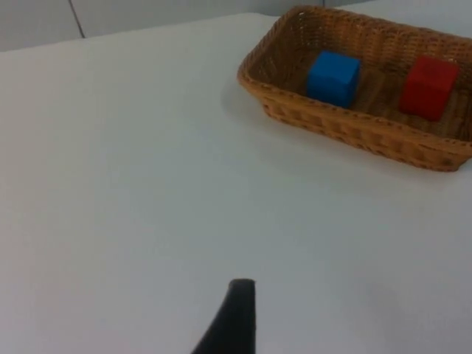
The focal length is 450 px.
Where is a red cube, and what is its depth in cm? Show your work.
Position in the image: (428, 88)
Edge pixels: (417, 115), (438, 58)
Apparent size = sqrt((438 - 417)^2 + (115 - 58)^2) = 61 px
True size ≈ 6.8 cm
Depth = focal length * true size / apparent size = 450 * 6.8 / 61 = 50.2 cm
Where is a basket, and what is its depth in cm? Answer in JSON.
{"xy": [354, 133], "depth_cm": 51.2}
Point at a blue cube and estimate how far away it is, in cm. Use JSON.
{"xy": [333, 78], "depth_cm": 52.6}
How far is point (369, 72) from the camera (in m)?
0.611
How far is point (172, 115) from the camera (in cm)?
59.0
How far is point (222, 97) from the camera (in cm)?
60.9
